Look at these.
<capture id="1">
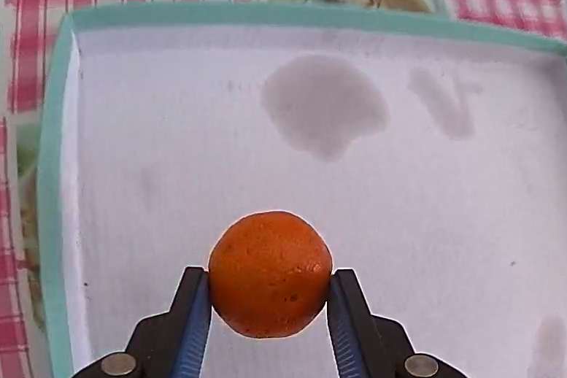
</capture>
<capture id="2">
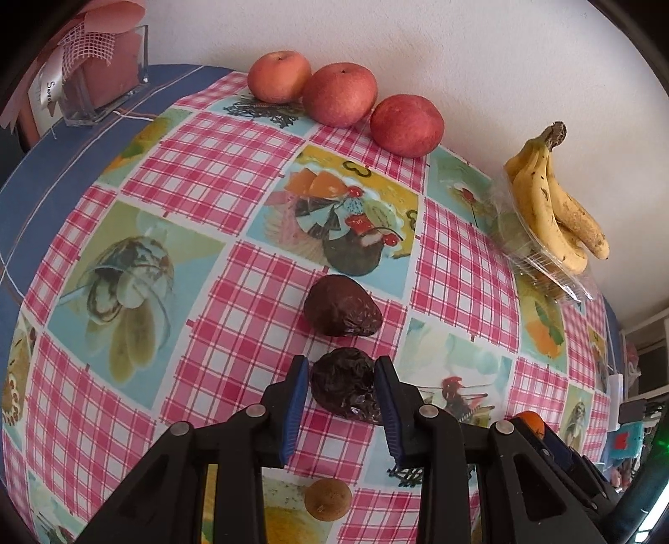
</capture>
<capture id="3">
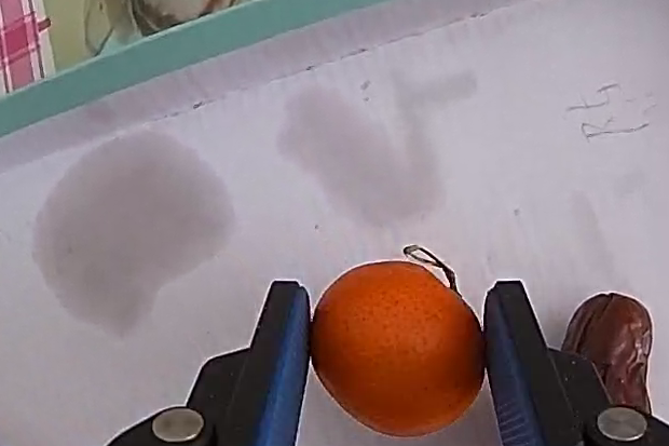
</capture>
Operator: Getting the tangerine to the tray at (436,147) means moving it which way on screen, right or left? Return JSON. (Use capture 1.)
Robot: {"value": "right"}
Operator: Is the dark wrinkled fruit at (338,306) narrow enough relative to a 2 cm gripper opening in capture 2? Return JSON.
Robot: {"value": false}
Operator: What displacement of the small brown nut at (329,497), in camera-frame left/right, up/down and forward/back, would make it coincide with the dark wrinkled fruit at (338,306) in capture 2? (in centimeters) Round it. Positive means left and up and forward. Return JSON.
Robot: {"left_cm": 0, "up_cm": 10, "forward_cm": 3}
